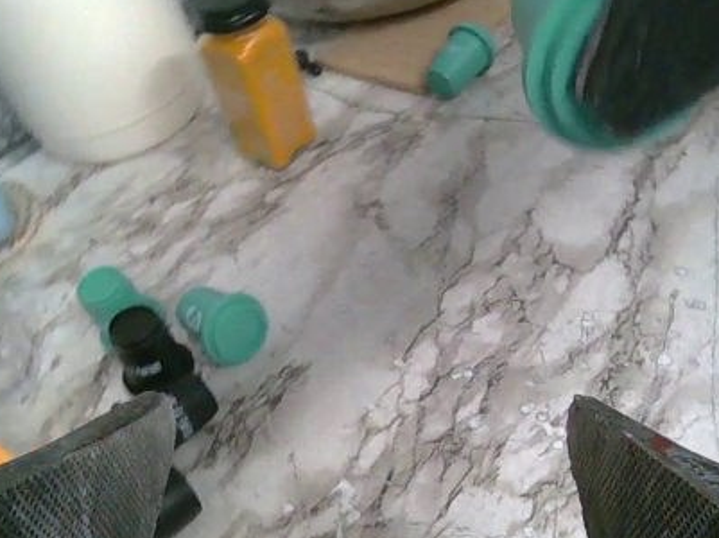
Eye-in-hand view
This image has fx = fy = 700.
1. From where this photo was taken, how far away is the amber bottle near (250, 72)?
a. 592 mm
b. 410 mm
b
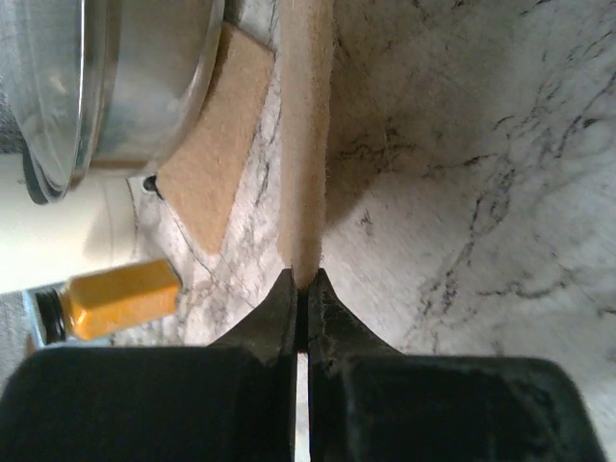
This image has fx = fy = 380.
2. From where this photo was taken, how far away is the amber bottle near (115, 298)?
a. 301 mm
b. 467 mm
a
